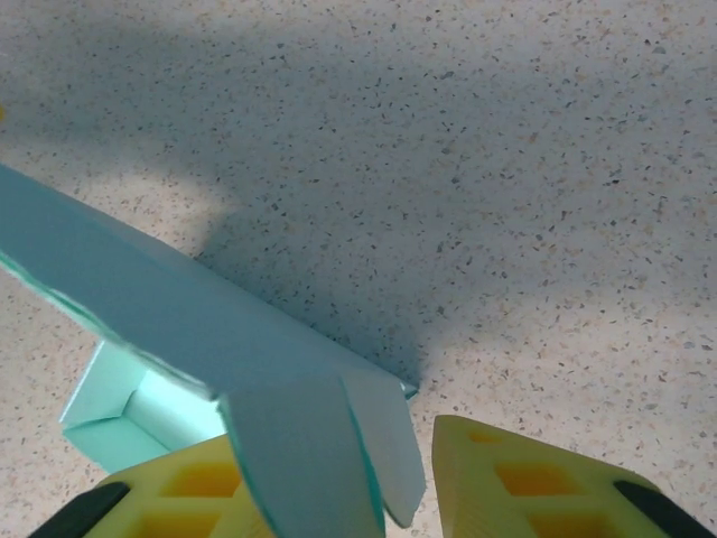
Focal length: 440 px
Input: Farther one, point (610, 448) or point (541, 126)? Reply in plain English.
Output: In terms of distance to the camera, between point (610, 448) and point (541, 126) the larger belongs to point (541, 126).
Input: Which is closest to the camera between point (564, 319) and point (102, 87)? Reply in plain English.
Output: In this photo, of point (564, 319) and point (102, 87), the one closer to the camera is point (564, 319).
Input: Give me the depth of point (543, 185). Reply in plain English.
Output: Judging by eye, point (543, 185) is 21.5cm from the camera.
